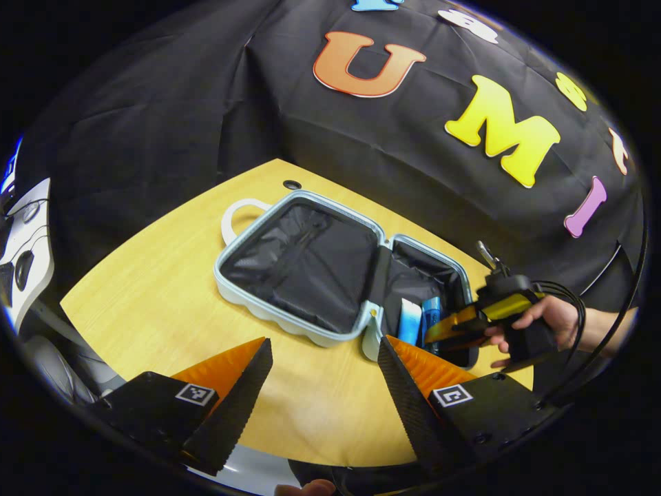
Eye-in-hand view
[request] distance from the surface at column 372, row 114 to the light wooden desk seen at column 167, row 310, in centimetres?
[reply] 66.4
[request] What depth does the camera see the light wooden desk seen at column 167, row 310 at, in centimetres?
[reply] 22.0
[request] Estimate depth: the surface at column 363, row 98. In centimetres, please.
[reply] 46.2
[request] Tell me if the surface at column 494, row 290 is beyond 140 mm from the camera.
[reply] yes
